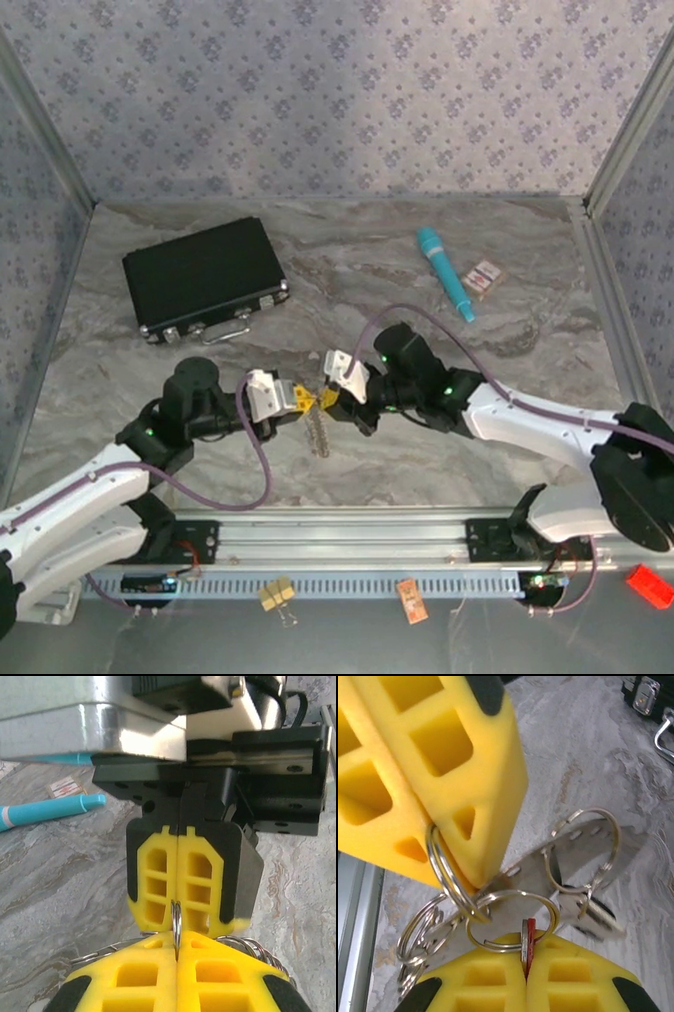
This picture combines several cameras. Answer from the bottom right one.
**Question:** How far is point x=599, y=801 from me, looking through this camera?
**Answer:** 28.6 cm.

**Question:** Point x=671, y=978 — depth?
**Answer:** 19.0 cm.

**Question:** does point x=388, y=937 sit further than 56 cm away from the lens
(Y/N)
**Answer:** N.

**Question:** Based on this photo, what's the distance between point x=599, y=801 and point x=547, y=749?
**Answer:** 10.5 cm.

